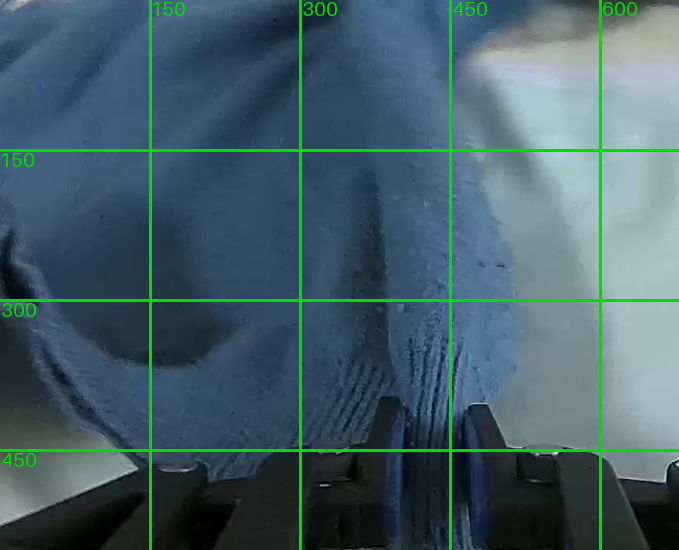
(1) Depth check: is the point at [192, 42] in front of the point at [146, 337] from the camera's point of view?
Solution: no
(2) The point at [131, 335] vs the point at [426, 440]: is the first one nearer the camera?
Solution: no
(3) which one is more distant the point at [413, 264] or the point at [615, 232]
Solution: point at [615, 232]
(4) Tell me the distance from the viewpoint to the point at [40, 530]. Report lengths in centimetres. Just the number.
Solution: 7.3
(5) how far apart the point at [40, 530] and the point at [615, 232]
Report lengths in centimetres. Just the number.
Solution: 21.1
